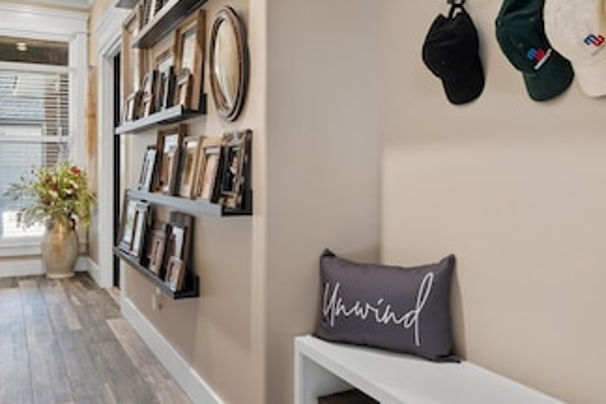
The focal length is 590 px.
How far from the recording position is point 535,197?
1.49m

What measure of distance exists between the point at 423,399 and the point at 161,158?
2.03 metres

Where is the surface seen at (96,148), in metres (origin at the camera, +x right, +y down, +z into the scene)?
(-1.89, -0.50, 5.36)

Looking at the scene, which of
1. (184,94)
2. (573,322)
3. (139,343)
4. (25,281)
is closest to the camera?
(573,322)

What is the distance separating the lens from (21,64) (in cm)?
541

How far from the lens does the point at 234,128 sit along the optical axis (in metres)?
2.19

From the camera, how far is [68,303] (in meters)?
4.48

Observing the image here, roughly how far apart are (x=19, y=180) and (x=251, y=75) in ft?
14.1

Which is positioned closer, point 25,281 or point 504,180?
point 504,180

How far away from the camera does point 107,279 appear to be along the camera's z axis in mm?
5011

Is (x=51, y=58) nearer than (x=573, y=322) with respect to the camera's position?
No

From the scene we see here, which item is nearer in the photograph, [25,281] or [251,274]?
[251,274]

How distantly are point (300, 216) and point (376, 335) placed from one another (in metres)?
0.45

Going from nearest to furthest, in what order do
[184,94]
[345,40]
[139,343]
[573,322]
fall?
[573,322] → [345,40] → [184,94] → [139,343]

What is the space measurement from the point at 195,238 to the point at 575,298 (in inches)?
67.7

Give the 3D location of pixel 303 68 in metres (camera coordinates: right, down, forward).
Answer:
(0.00, -0.45, 1.94)

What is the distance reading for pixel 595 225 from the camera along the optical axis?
135 centimetres

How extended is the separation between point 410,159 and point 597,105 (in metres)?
0.68

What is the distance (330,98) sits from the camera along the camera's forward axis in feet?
6.52

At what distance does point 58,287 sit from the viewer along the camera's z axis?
507 centimetres

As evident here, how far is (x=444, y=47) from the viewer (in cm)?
163

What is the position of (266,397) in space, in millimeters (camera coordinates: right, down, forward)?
(-123, 632, 2016)

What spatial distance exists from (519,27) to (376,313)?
900 mm
